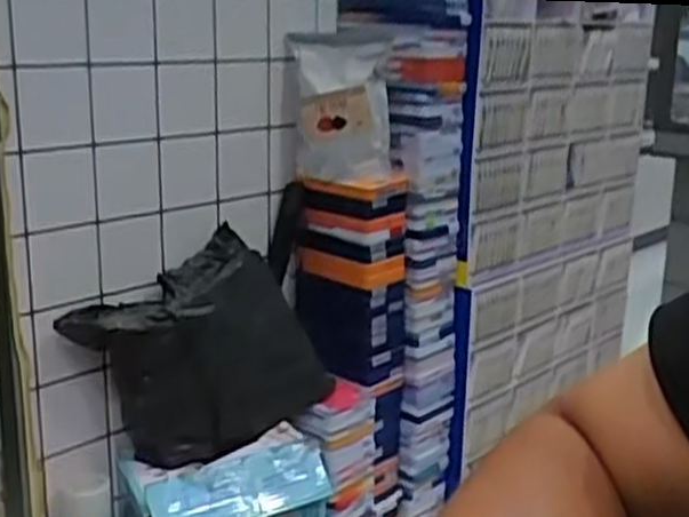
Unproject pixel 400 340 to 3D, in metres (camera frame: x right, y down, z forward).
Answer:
(0.092, 0.135, 1.505)

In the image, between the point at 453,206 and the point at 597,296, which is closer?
the point at 453,206

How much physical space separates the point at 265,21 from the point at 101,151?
0.36 metres

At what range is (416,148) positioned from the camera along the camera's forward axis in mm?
1385

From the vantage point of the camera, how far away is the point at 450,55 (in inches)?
58.69

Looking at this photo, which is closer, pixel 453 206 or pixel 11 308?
pixel 11 308

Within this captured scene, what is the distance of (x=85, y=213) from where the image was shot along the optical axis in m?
1.48

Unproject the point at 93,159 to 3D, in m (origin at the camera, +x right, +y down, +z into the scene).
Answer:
(-0.356, -0.140, 1.291)

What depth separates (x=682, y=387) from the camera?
0.32 metres

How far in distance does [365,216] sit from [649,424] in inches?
43.00

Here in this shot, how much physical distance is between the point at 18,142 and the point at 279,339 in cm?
45.1

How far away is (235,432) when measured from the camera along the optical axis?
1.39 meters

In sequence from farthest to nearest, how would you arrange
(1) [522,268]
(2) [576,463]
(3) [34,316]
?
(1) [522,268] > (3) [34,316] > (2) [576,463]

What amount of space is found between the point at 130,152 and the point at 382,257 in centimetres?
41.8

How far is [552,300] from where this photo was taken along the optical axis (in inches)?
70.03

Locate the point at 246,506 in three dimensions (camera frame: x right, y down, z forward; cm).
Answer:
(-12.5, 31.5, 116.3)

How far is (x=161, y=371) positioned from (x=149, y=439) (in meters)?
0.12

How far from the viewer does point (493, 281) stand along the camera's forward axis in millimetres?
1591

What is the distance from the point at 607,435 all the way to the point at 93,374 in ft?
3.22

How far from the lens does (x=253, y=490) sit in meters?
1.18

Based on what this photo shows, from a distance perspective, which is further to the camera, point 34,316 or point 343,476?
point 343,476

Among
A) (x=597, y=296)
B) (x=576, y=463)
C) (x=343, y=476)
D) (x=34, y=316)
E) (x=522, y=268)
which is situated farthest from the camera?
(x=597, y=296)

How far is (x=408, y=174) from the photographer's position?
1434 millimetres
